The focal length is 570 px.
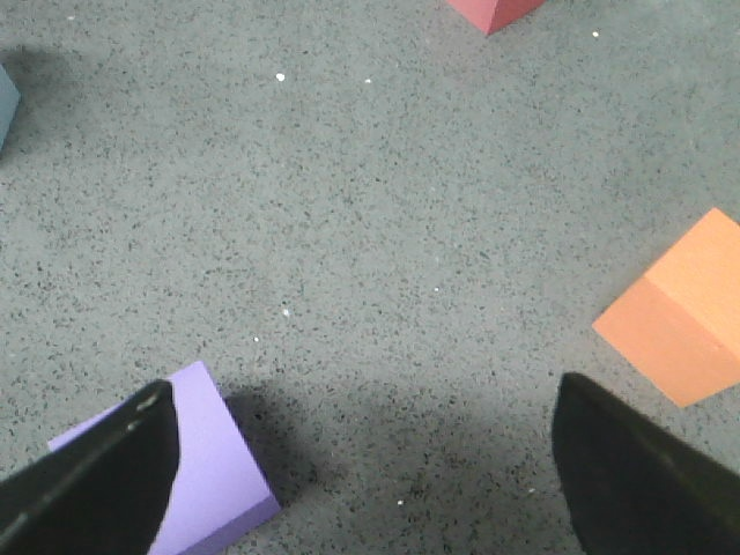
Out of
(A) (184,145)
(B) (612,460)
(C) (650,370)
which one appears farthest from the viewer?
(A) (184,145)

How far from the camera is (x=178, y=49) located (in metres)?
0.385

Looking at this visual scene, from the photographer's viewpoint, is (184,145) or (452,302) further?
(184,145)

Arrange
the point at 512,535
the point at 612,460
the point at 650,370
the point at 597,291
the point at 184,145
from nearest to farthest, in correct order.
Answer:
the point at 612,460 → the point at 512,535 → the point at 650,370 → the point at 597,291 → the point at 184,145

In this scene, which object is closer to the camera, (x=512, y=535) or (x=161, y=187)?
(x=512, y=535)

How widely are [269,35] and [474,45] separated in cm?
14.5

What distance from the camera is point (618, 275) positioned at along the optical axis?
0.329 metres

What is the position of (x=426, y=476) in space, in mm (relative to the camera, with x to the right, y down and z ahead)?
(28, 101, 270)

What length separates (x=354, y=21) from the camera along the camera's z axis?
1.346ft

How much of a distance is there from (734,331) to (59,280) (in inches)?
12.84

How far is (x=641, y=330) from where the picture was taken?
0.283m

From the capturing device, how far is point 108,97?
1.184 ft

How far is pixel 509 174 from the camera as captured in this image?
1.173 ft

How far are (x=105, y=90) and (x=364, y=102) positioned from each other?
0.164 m

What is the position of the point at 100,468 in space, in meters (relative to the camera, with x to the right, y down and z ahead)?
(-0.039, 0.030, 0.084)

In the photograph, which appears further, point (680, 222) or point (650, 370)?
point (680, 222)

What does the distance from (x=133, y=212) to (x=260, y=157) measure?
0.080 metres

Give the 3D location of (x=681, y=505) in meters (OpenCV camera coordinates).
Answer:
(0.042, 0.032, 0.076)

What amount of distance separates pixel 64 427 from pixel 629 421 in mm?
259

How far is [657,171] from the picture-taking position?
0.367 meters

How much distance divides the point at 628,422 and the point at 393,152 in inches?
11.13

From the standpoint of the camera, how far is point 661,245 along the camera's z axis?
0.341 meters

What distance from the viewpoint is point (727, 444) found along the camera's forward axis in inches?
11.35
